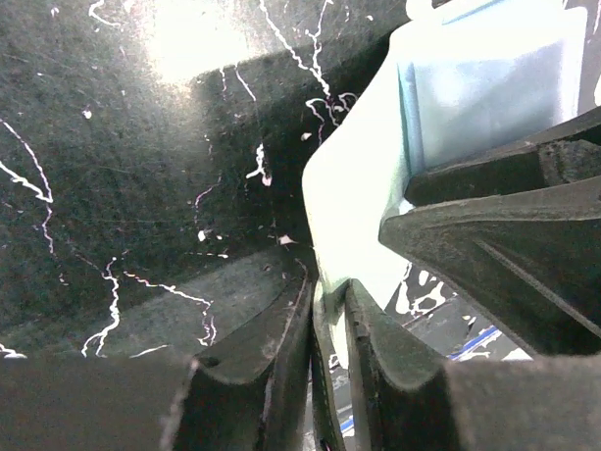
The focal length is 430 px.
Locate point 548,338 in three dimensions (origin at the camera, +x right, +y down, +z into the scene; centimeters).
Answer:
(8.1, 3.7, 13.2)

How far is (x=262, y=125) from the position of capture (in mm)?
141

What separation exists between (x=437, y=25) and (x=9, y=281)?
16.3 centimetres

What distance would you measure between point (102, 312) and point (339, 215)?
86mm

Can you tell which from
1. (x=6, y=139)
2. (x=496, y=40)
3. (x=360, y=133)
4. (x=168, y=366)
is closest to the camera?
(x=168, y=366)

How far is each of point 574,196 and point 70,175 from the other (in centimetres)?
13.7

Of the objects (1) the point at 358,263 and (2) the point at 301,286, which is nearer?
(2) the point at 301,286

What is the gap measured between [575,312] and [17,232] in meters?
0.161

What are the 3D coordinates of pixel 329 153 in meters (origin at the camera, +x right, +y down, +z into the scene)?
(0.009, -0.021, 0.122)

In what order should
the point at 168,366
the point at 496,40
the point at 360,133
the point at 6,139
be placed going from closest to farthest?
the point at 168,366 → the point at 6,139 → the point at 360,133 → the point at 496,40

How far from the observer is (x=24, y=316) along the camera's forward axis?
0.442 feet

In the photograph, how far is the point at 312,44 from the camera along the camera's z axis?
135 mm

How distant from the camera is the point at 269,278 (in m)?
0.177

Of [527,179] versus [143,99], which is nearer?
[143,99]

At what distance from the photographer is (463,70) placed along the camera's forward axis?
15.7cm

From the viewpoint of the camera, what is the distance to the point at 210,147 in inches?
5.36

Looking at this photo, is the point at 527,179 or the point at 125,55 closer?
the point at 125,55

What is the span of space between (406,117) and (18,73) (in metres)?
0.122

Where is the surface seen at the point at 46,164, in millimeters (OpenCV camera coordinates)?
(-67, -16, 117)

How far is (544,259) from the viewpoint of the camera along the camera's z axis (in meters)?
0.124

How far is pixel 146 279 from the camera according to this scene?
0.488 feet

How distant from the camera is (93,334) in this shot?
0.150 metres

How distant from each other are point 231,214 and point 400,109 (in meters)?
0.073
